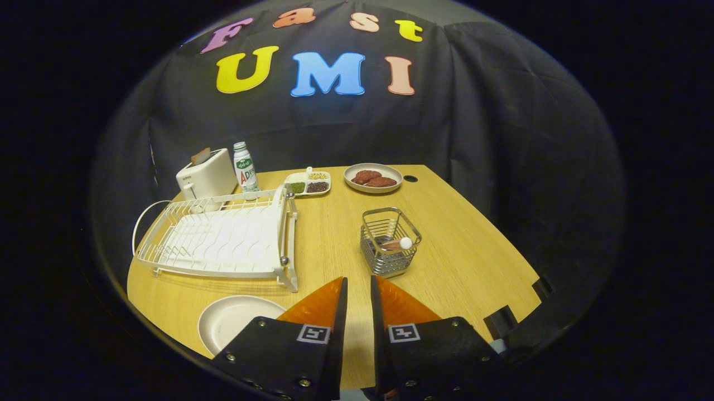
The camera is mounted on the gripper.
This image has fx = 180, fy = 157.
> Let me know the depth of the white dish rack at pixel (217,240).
12.8 inches
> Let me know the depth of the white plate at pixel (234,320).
7.1 inches
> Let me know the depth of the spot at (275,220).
9.4 inches
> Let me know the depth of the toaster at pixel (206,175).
13.8 inches
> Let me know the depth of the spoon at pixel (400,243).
6.8 inches
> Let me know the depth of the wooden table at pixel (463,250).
13.5 inches
